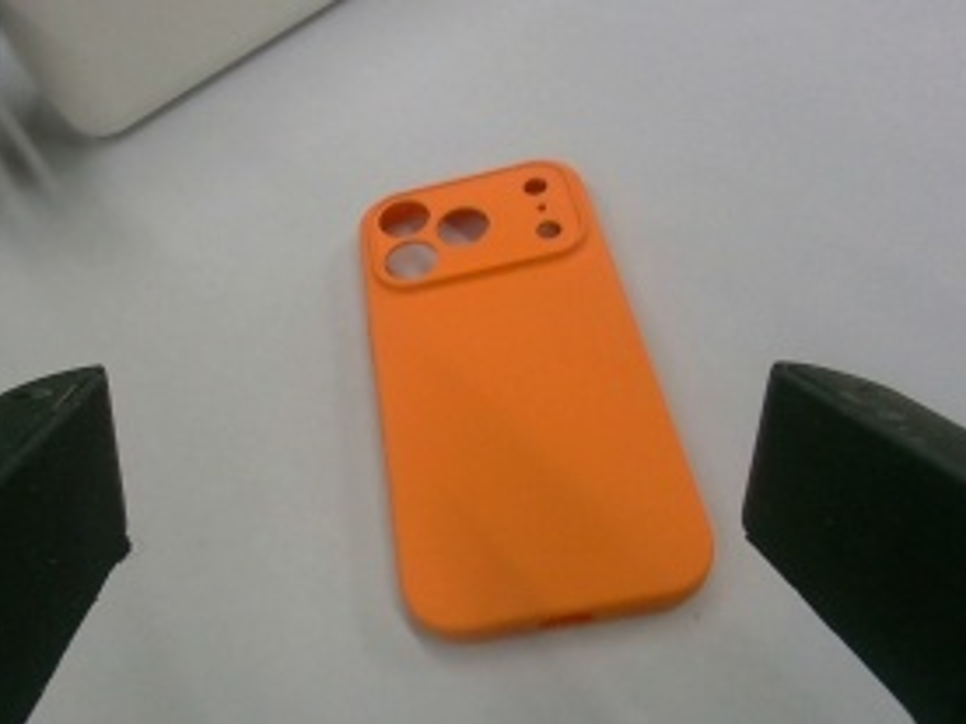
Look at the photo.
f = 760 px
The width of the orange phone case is 2.8 inches.
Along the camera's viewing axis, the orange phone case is 7.2 inches out.
